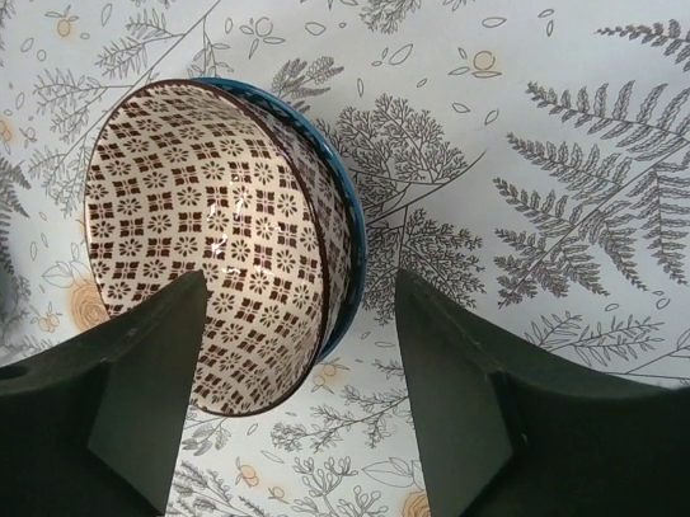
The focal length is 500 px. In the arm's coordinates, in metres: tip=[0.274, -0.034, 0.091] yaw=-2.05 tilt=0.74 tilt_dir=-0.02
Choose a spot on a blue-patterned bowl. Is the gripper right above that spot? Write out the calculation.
Blue-patterned bowl: at (250, 94)
Spot straight below the gripper: (369, 224)
Offset right in the picture ≈ -0.022 m
Offset up in the picture ≈ 0.055 m
Picture right, in the arm's axes = (cos(yaw), sin(yaw)) = (cos(-2.05), sin(-2.05)) = (-0.461, -0.887)
Picture up, in the arm's axes = (-sin(yaw), cos(yaw)) = (0.887, -0.461)
Move = offset right × picture right + offset up × picture up = -0.022 × (-0.461, -0.887) + 0.055 × (0.887, -0.461) = (0.059, -0.006) m
Goal = tip + move = (0.274, -0.034) + (0.059, -0.006) = (0.333, -0.040) m
Length of the move = √(0.059² + (-0.006)²) = 0.059 m
Lined up (within 0.02 m)? 0.059 ≥ 0.02, so no
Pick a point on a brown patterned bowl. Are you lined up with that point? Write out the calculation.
Brown patterned bowl: at (195, 187)
Spot straight below the gripper: (369, 224)
Offset right in the picture ≈ -0.071 m
Offset up in the picture ≈ 0.017 m
Picture right, in the arm's axes = (cos(yaw), sin(yaw)) = (cos(-2.05), sin(-2.05)) = (-0.461, -0.887)
Picture up, in the arm's axes = (-sin(yaw), cos(yaw)) = (0.887, -0.461)
Move = offset right × picture right + offset up × picture up = -0.071 × (-0.461, -0.887) + 0.017 × (0.887, -0.461) = (0.048, 0.055) m
Goal = tip + move = (0.274, -0.034) + (0.048, 0.055) = (0.322, 0.021) m
Length of the move = √(0.048² + 0.055²) = 0.073 m
Lined up (within 0.02 m)? 0.073 ≥ 0.02, so no
